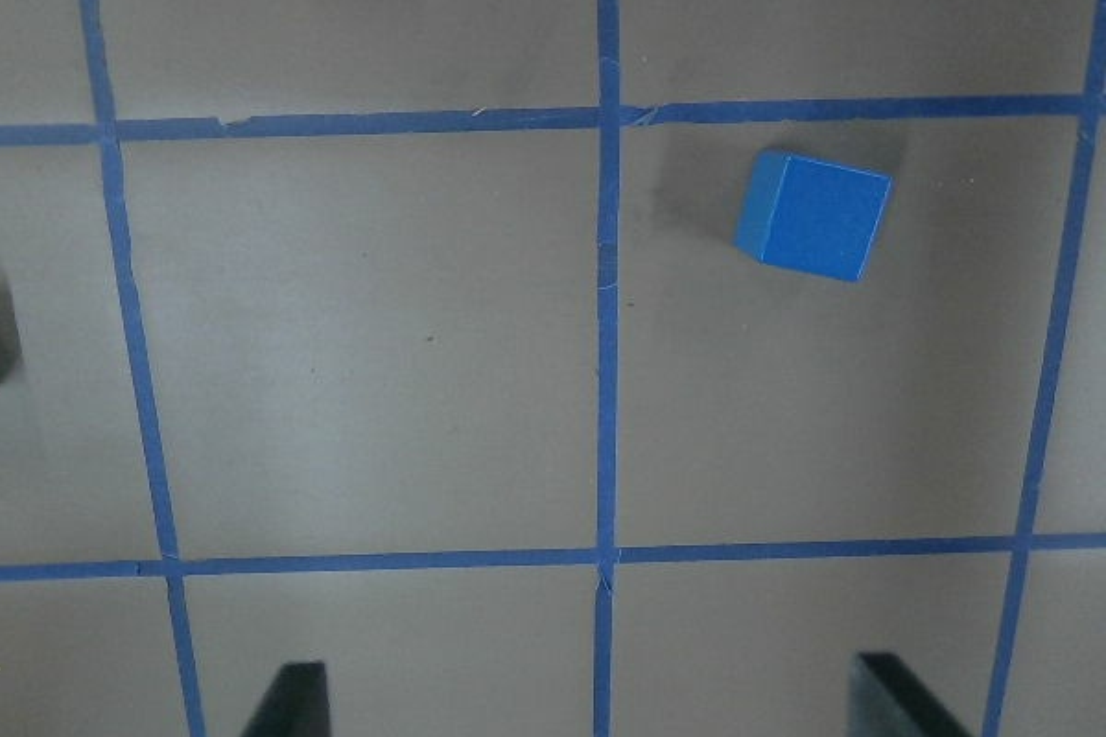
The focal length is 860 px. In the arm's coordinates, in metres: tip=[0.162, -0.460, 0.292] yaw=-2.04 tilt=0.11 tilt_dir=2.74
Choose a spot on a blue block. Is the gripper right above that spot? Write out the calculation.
Blue block: at (813, 210)
Spot straight below the gripper: (538, 353)
Offset right in the picture ≈ 0.122 m
Offset up in the picture ≈ 0.073 m
Picture right, in the arm's axes = (cos(yaw), sin(yaw)) = (cos(-2.04), sin(-2.04)) = (-0.452, -0.892)
Picture up, in the arm's axes = (-sin(yaw), cos(yaw)) = (0.892, -0.452)
Move = offset right × picture right + offset up × picture up = 0.122 × (-0.452, -0.892) + 0.073 × (0.892, -0.452) = (0.010, -0.142) m
New position = tip + move = (0.162, -0.460) + (0.010, -0.142) = (0.172, -0.602) m
Length of the move = √(0.010² + (-0.142)²) = 0.142 m
Lined up (within 0.02 m)? 0.142 ≥ 0.02, so no
